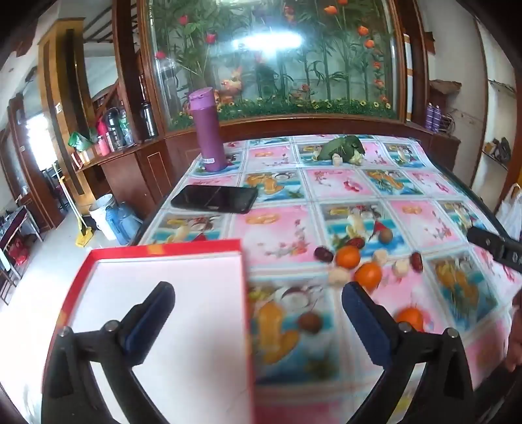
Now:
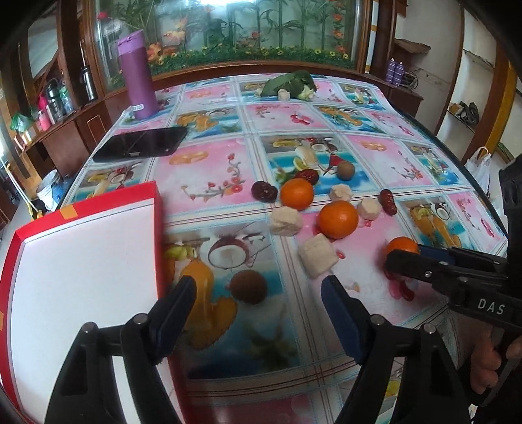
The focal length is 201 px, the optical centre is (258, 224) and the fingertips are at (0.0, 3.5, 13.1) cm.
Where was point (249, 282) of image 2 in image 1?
[309, 320]
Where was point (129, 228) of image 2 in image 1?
[217, 273]
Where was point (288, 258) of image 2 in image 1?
[338, 304]
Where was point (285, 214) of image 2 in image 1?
[339, 273]
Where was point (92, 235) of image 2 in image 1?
[180, 273]
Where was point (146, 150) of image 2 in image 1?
[224, 206]
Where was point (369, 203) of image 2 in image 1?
[401, 263]
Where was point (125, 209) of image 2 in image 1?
[211, 256]
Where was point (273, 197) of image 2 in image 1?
[330, 259]
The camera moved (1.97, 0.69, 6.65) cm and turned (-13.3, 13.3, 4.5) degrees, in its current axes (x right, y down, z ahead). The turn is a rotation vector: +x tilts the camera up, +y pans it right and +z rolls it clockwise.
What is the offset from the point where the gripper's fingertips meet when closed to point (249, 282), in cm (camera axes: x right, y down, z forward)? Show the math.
Match in image 1: (309, 320)
Lens distortion: too large to triangulate
Depth ≈ 14.4 cm
Right of the camera = (x − centre x) × depth ÷ focal length = (249 − 258) × 14.4 ÷ 201 = -0.6 cm
Down from the camera = (y − centre y) × depth ÷ focal length = (282 − 224) × 14.4 ÷ 201 = 4.2 cm
From the fingertips = (right, down, depth) − fingertips = (-0.6, 4.2, 14.4) − (0.0, 3.5, 13.1) = (-0.6, 0.7, 1.3) cm
Between the fingers? maybe
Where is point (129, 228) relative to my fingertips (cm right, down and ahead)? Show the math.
Match in image 1: (217, 273)
Lens distortion: too large to triangulate
Depth ≈ 16.8 cm
Right of the camera ≈ -12.6 cm
Down from the camera ≈ 0.4 cm
From the fingertips = (right, down, depth) − fingertips = (-12.6, 0.4, 16.8) − (0.0, 3.5, 13.1) = (-12.6, -3.1, 3.7) cm
Between the fingers? no
